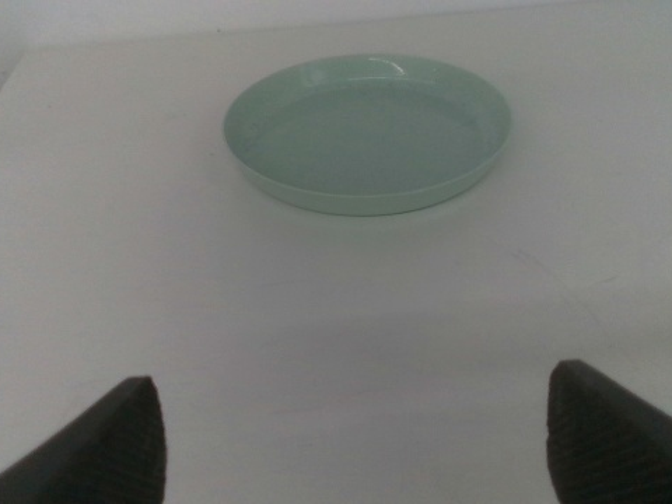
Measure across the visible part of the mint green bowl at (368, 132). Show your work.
Actual size ≈ 18.4 cm
Opposite edges: (227, 143), (510, 126)
Size in the image = √((510 − 227)² + (143 − 126)²) = 284 px
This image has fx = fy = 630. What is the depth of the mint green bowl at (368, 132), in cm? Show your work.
Distance from the camera = focal length × actual size ÷ size in the image = 630 × 18.4 ÷ 284 = 40.8 cm
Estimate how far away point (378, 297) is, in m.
0.312
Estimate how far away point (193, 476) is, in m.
0.242
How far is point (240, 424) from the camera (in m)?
0.259
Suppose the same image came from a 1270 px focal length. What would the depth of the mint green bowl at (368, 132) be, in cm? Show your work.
Distance from the camera = focal length × actual size ÷ size in the image = 1270 × 18.4 ÷ 284 = 82.3 cm
